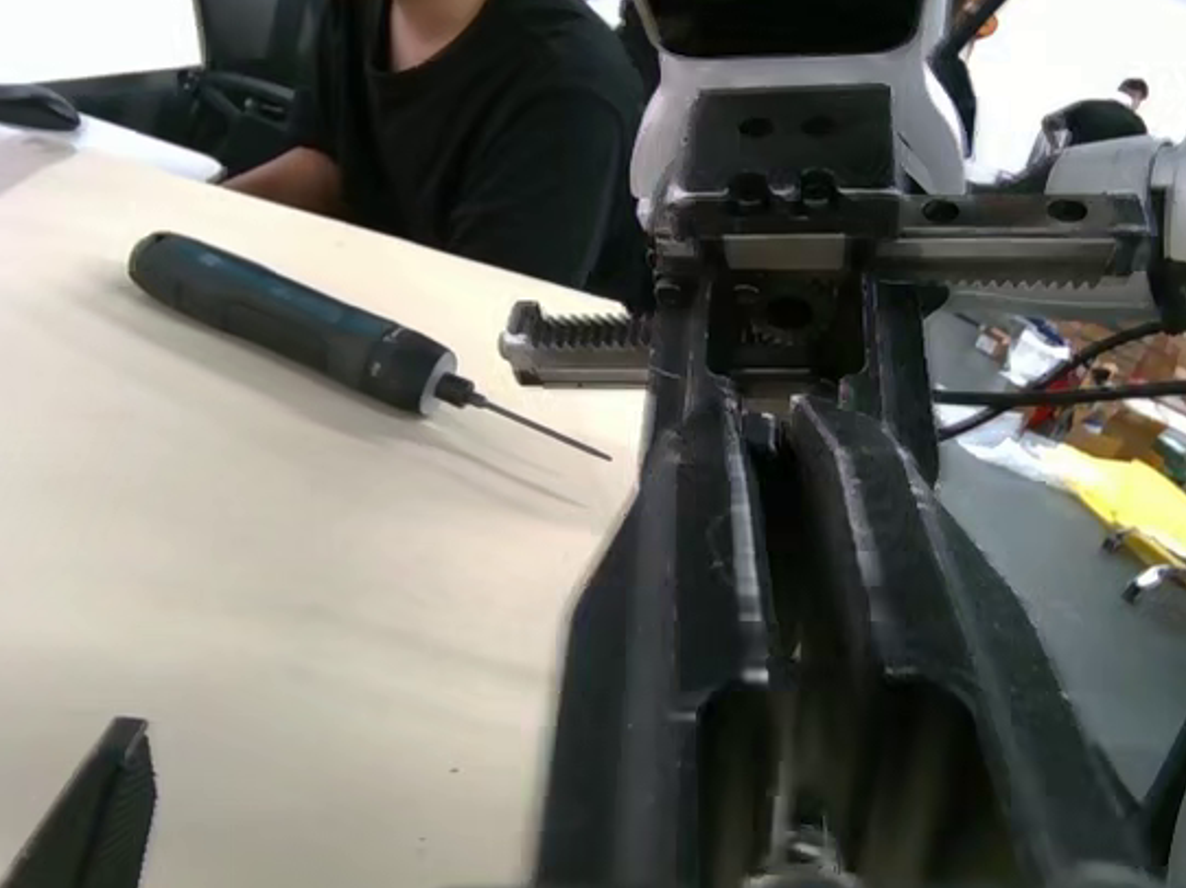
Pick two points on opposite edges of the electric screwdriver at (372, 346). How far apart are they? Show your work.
True size ~ 3.9 cm
Endpoints: (354, 389), (384, 319)
Size in pixels = sqrt((384 - 354)**2 + (389 - 319)**2) = 76 px
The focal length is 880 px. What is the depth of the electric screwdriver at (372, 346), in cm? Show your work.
Depth = focal length * true size / size in pixels = 880 * 3.9 / 76 = 45.2 cm
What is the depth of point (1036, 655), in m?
0.06
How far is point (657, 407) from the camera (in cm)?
12.4
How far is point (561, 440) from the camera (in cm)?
47.6
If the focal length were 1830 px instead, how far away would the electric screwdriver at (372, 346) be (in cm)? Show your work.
Depth = focal length * true size / size in pixels = 1830 * 3.9 / 76 = 93.9 cm
